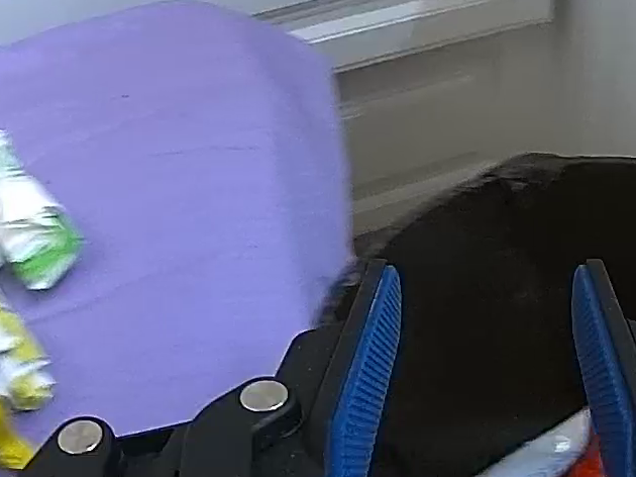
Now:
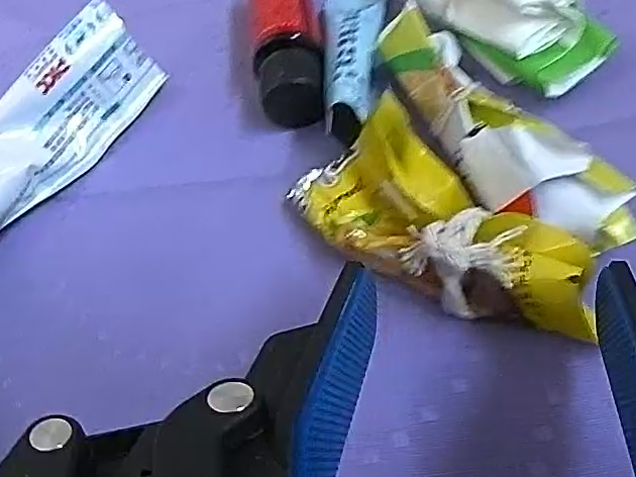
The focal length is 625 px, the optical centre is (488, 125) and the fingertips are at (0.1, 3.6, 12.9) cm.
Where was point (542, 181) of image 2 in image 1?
out of view
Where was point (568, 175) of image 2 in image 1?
[3, 351]
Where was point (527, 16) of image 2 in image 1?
[16, 230]
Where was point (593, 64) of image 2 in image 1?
[68, 260]
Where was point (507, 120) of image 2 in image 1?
out of view
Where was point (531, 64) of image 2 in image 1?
[29, 265]
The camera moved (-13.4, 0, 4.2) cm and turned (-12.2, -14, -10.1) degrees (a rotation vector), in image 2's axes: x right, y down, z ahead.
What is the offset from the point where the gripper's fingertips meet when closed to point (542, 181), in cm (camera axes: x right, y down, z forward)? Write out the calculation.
Match in image 1: out of view, so can't triangulate
Depth by eye ≈ 13.8 cm
Right of the camera = (x − centre x) × depth / focal length = (542 − 488) × 13.8 / 625 = 1.2 cm
Down from the camera = (y − centre y) × depth / focal length = (181 − 125) × 13.8 / 625 = 1.2 cm
From the fingertips = (right, down, depth) − fingertips = (1.2, 1.2, 13.8) − (0.1, 3.6, 12.9) = (1.1, -2.4, 0.9) cm
Between the fingers? no
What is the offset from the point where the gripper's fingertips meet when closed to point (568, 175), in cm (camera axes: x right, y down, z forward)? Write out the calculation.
Match in image 1: (3, 351)
Lens distortion: too large to triangulate
Depth by eye ≈ 13.9 cm
Right of the camera = (x − centre x) × depth / focal length = (568 − 488) × 13.9 / 625 = 1.8 cm
Down from the camera = (y − centre y) × depth / focal length = (175 − 125) × 13.9 / 625 = 1.1 cm
From the fingertips = (right, down, depth) − fingertips = (1.8, 1.1, 13.9) − (0.1, 3.6, 12.9) = (1.7, -2.5, 1.0) cm
Between the fingers? no
